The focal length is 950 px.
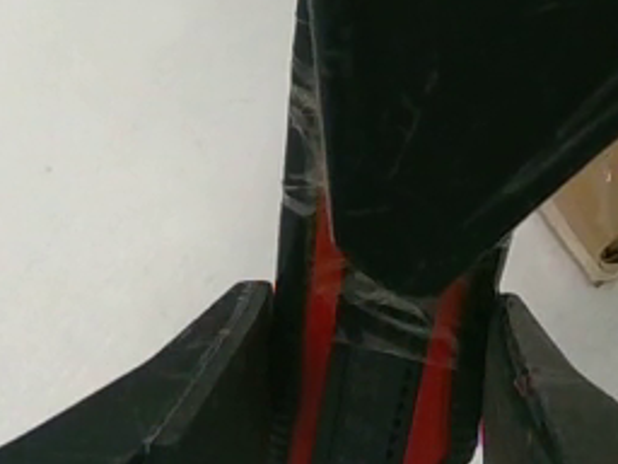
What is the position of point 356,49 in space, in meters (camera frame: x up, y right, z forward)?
(0.018, 0.005, 0.092)

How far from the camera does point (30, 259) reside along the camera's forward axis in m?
0.412

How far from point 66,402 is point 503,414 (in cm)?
30.9

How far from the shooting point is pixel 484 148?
0.091 metres

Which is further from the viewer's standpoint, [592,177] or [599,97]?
[592,177]

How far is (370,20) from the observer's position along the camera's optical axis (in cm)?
8.9

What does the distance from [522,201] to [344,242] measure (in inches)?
0.96

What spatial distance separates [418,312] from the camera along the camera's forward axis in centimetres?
13.0

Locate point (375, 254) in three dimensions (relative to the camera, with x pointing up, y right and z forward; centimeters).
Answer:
(-0.3, 0.8, 10.8)

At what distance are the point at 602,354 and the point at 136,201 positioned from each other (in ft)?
0.658

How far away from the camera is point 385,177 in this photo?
9.9cm

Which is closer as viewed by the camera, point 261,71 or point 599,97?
point 599,97

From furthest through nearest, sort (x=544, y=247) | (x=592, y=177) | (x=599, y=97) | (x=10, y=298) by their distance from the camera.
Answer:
(x=10, y=298) > (x=544, y=247) > (x=592, y=177) > (x=599, y=97)

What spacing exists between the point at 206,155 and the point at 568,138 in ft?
1.087

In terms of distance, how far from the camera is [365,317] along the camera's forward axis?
0.430ft

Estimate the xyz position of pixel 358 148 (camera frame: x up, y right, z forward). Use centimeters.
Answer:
(0.9, 0.5, 9.9)

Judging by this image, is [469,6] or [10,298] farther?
[10,298]

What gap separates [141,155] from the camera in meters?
0.417

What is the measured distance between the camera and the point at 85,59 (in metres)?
0.442

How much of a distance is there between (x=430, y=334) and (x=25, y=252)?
1.027ft

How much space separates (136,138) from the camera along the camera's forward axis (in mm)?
421

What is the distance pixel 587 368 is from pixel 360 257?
0.252 metres

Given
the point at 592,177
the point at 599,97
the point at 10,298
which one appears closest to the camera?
the point at 599,97
